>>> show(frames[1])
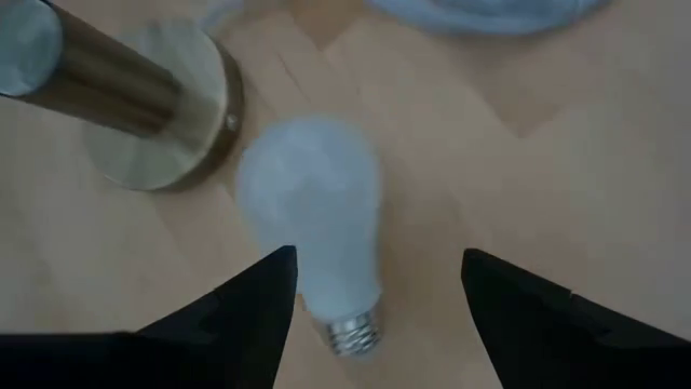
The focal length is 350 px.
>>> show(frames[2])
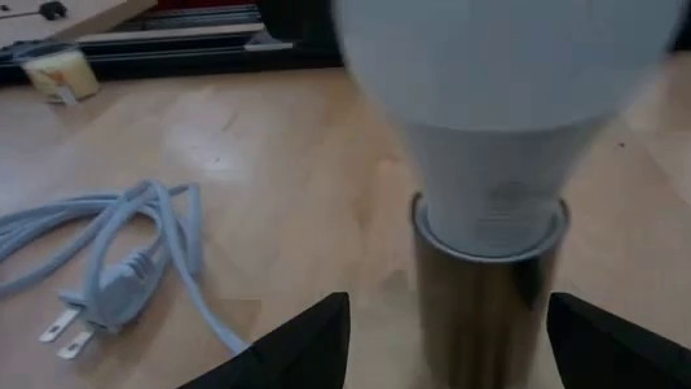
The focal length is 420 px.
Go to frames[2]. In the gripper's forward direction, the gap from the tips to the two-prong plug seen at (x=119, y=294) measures seven centimetres.
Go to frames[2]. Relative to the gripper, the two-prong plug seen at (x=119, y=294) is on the left.
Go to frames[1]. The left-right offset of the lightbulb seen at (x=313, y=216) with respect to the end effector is three centimetres to the left.
